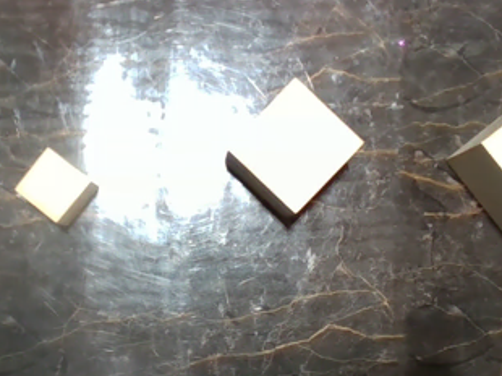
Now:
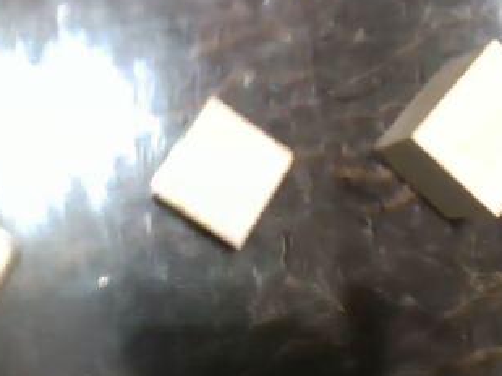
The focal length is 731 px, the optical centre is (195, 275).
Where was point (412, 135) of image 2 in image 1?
[482, 142]
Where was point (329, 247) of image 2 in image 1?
[385, 244]
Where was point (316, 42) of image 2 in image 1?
[407, 53]
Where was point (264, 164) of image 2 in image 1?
[333, 145]
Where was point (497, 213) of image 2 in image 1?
out of view
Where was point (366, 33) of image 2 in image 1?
[458, 52]
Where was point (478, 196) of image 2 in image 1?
out of view
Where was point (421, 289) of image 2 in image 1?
[469, 303]
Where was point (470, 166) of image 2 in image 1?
out of view
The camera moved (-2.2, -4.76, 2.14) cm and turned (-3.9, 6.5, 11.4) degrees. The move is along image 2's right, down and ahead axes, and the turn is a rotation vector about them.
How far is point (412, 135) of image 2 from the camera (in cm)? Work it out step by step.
In image 1: (482, 142)
Lens distortion: small
Without the rotation = (482, 142) rotated by (3.9, -6.5, -11.4) degrees = (359, 50)
Parallax in y = 50 - 135 = -85 px
Pixels from centre = 50 - 275 = -225 px
Depth = (focal length * move down - pixels from centre * move ahead) / parallax = (731 * (-4.76) - (-225) * 2.14) / (-85) = (-3479.56 - (-481.5)) / (-85) = -2998.06 / (-85) = 35.3 cm
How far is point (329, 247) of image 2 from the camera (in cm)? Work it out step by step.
In image 1: (385, 244)
Lens distortion: small
Without the rotation = (385, 244) rotated by (3.9, -6.5, -11.4) degrees = (286, 167)
Parallax in y = 167 - 247 = -80 px
Pixels from centre = 167 - 275 = -108 px
Depth = (focal length * move down - pixels from centre * move ahead) / parallax = (731 * (-4.76) - (-108) * 2.14) / (-80) = (-3479.56 - (-231.12)) / (-80) = -3248.44 / (-80) = 40.6 cm
